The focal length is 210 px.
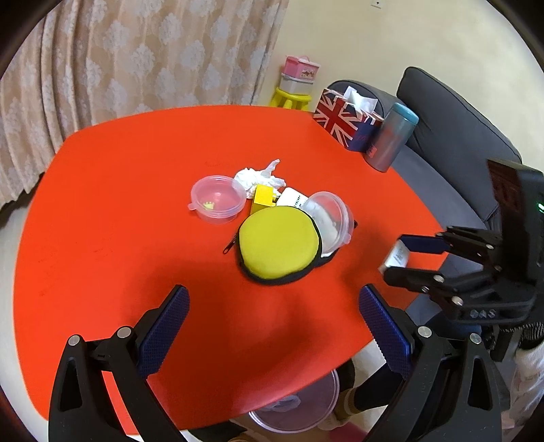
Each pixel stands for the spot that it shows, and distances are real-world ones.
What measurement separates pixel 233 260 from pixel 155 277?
0.08 m

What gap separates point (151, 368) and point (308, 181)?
30.1 centimetres

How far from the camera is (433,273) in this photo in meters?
0.12

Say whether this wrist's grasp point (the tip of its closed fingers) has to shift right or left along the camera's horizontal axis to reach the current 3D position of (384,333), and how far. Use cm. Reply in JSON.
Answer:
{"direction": "right", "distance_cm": 5.0}

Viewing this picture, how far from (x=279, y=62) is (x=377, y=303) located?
5.222 feet

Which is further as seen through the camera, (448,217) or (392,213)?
(448,217)

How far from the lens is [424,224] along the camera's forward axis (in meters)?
0.34

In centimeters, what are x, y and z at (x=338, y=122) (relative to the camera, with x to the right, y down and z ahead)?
(15.0, -25.1, 42.8)

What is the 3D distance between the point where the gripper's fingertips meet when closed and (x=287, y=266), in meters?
0.04

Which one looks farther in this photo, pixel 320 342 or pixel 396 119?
pixel 396 119

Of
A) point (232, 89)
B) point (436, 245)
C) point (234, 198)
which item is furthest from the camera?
point (232, 89)

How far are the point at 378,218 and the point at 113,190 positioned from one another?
0.39m

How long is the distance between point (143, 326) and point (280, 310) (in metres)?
0.13

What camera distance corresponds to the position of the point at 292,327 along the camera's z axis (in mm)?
172

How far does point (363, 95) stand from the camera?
47.7cm

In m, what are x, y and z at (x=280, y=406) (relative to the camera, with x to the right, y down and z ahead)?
(0.016, 0.461, 0.402)

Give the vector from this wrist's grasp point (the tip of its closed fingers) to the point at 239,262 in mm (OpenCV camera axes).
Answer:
(-31, -6, 54)

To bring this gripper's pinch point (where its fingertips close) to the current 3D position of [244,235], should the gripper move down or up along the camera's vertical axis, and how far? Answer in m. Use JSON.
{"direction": "up", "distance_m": 0.030}

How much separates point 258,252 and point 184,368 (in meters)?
0.12

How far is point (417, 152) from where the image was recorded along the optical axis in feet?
2.69

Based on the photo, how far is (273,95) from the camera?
1.36 metres

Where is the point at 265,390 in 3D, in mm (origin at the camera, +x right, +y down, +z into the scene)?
(-7, 129, 131)

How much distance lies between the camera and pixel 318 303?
19.3 cm

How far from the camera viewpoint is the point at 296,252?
17.6 cm

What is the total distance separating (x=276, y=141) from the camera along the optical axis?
1.200ft

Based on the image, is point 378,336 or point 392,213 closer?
point 378,336

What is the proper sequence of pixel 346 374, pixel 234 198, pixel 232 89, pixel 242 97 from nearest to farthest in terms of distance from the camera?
pixel 234 198, pixel 346 374, pixel 232 89, pixel 242 97
